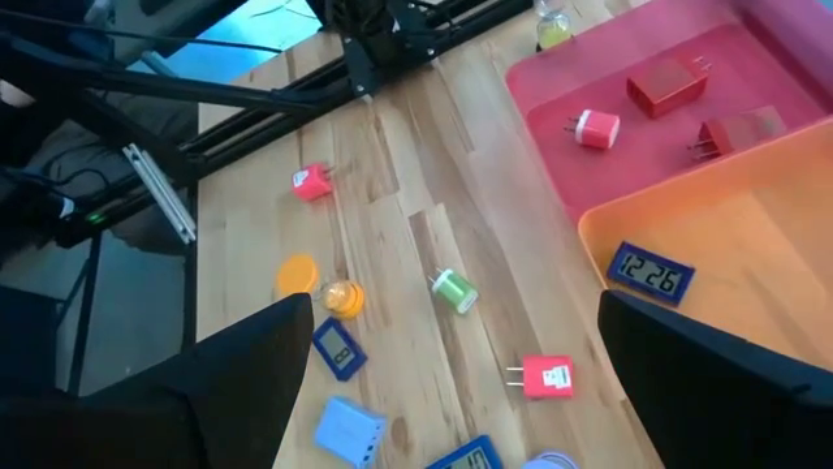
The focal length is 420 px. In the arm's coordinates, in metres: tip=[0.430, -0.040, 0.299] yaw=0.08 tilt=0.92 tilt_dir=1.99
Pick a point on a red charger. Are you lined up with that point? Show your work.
Red charger: at (547, 379)
Going straight down, the gripper lands at: (580, 410)
Gap right in the image ≈ -0.019 m
Gap up in the image ≈ 0.022 m
Image right, in the arm's axes = (cos(yaw), sin(yaw)) = (cos(0.08), sin(0.08)) = (0.997, 0.080)
Image up, in the arm's axes = (-sin(yaw), cos(yaw)) = (-0.080, 0.997)
Move = gap right · image right + gap up · image up = -0.019 · (0.997, 0.080) + 0.022 · (-0.080, 0.997) = (-0.021, 0.020) m
Goal = tip + move = (0.430, -0.040) + (-0.021, 0.020) = (0.409, -0.020) m
Distance to move = √((-0.021)² + 0.020²) = 0.029 m
Lined up (within 0.02 m)? 0.029 ≥ 0.02, so no
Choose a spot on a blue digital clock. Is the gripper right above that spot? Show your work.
Blue digital clock: at (650, 272)
Going straight down, the gripper lands at: (580, 410)
Gap right in the image ≈ 0.076 m
Gap up in the image ≈ 0.106 m
Image right, in the arm's axes = (cos(yaw), sin(yaw)) = (cos(0.08), sin(0.08)) = (0.997, 0.080)
Image up, in the arm's axes = (-sin(yaw), cos(yaw)) = (-0.080, 0.997)
Move = gap right · image right + gap up · image up = 0.076 · (0.997, 0.080) + 0.106 · (-0.080, 0.997) = (0.067, 0.112) m
Goal = tip + move = (0.430, -0.040) + (0.067, 0.112) = (0.497, 0.072) m
Distance to move = √(0.067² + 0.112²) = 0.131 m
Lined up (within 0.02 m)? 0.131 ≥ 0.02, so no
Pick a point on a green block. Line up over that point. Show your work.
Green block: at (452, 289)
Going straight down, the gripper lands at: (580, 410)
Gap right in the image ≈ -0.098 m
Gap up in the image ≈ 0.109 m
Image right, in the arm's axes = (cos(yaw), sin(yaw)) = (cos(0.08), sin(0.08)) = (0.997, 0.080)
Image up, in the arm's axes = (-sin(yaw), cos(yaw)) = (-0.080, 0.997)
Move = gap right · image right + gap up · image up = -0.098 · (0.997, 0.080) + 0.109 · (-0.080, 0.997) = (-0.106, 0.101) m
Goal = tip + move = (0.430, -0.040) + (-0.106, 0.101) = (0.324, 0.061) m
Distance to move = √((-0.106)² + 0.101²) = 0.146 m
Lined up before the move (within 0.02 m)? 0.146 ≥ 0.02, so no
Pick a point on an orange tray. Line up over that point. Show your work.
Orange tray: at (781, 248)
Going straight down, the gripper lands at: (580, 410)
Gap right in the image ≈ 0.178 m
Gap up in the image ≈ 0.118 m
Image right, in the arm's axes = (cos(yaw), sin(yaw)) = (cos(0.08), sin(0.08)) = (0.997, 0.080)
Image up, in the arm's axes = (-sin(yaw), cos(yaw)) = (-0.080, 0.997)
Move = gap right · image right + gap up · image up = 0.178 · (0.997, 0.080) + 0.118 · (-0.080, 0.997) = (0.168, 0.132) m
Goal = tip + move = (0.430, -0.040) + (0.168, 0.132) = (0.598, 0.092) m
Distance to move = √(0.168² + 0.132²) = 0.214 m
Lined up before the move (within 0.02 m)? 0.214 ≥ 0.02, so no
